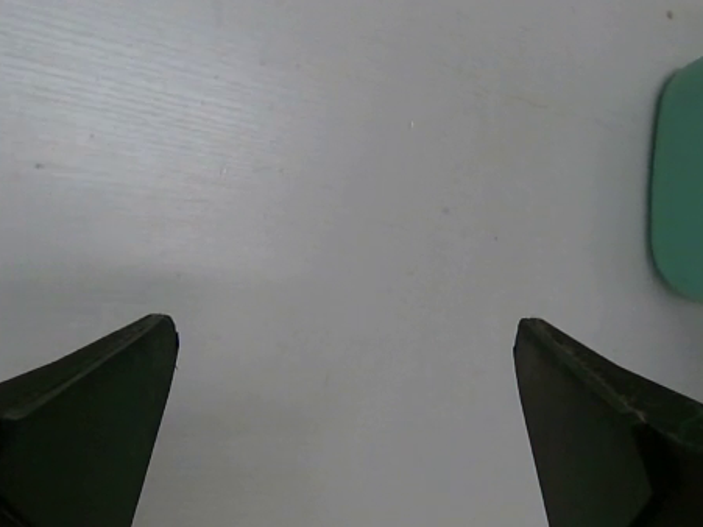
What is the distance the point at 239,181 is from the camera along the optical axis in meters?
0.304

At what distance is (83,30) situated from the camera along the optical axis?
10.67 inches

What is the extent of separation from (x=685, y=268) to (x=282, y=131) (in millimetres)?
290

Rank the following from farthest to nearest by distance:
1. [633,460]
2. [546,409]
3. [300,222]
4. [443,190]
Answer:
[443,190] > [300,222] > [546,409] > [633,460]

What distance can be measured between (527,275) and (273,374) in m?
0.177

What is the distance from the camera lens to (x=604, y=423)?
0.093 metres

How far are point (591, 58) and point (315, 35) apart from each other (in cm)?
20.6

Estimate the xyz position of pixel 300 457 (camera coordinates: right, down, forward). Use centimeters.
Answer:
(-2.7, 10.1, 32.0)

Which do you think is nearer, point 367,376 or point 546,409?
point 546,409

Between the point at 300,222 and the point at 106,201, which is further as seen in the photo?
the point at 300,222

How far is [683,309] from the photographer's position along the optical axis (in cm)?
46.1

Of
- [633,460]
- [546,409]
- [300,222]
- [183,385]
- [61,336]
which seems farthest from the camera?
[300,222]

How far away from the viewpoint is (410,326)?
0.350 metres

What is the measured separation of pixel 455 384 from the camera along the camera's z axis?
364 millimetres

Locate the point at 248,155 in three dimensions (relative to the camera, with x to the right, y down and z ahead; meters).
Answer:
(-0.051, -0.054, 0.306)

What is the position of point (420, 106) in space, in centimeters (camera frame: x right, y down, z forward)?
(4.0, -9.0, 35.1)

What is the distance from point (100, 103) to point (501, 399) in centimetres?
27.9

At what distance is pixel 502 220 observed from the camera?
0.379m

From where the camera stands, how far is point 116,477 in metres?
0.118

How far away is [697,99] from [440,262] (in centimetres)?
21.9

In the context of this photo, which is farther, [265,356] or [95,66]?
[265,356]

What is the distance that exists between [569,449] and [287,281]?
221mm

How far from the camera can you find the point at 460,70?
36.4 centimetres
